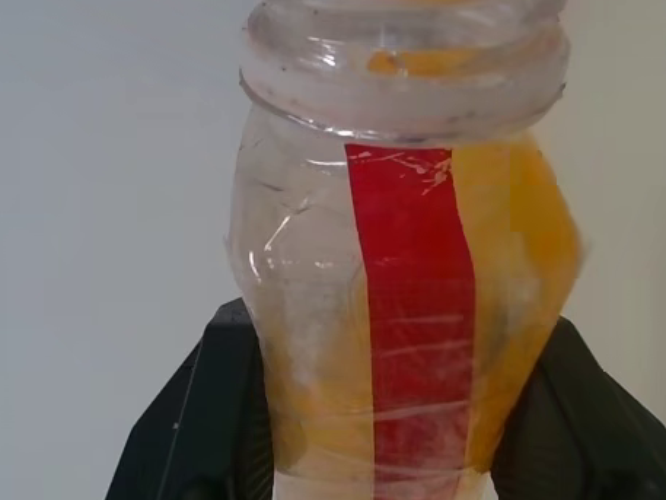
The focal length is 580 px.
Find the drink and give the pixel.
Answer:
[519,248]

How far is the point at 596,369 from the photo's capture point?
0.219ft

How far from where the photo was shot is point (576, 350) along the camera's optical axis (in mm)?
70

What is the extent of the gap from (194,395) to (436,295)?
0.097 ft

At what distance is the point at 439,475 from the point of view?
0.241ft

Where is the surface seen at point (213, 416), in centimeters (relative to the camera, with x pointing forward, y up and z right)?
(6.2, -1.8, -1.3)

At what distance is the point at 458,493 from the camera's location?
0.08 meters

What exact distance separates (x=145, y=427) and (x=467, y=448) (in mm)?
39

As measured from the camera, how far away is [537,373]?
0.07 m

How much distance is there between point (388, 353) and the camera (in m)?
0.07

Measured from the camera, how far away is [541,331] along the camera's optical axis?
0.07m

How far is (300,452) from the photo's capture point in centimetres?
7.4

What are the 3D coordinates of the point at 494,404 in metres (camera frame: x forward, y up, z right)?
(0.070, -0.019, 0.019)
